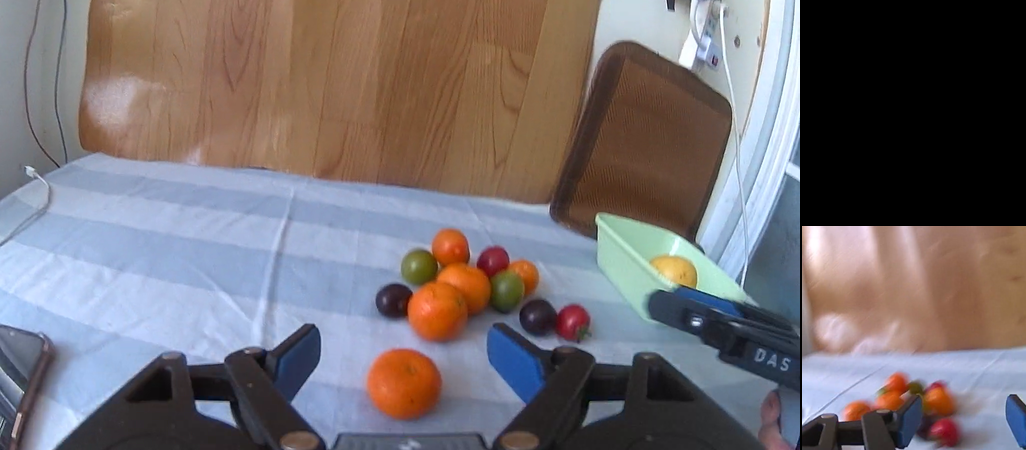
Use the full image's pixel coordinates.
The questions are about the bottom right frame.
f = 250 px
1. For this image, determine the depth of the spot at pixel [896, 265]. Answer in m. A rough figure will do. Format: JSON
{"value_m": 0.57}
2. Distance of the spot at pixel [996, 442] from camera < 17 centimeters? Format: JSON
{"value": false}
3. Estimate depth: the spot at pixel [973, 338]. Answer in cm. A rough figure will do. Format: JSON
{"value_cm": 52}
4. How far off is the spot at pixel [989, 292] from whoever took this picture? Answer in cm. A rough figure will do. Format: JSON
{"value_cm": 47}
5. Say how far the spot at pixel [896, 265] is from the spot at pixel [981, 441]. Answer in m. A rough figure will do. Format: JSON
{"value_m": 0.45}
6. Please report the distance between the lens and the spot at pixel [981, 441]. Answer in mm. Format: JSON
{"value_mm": 223}
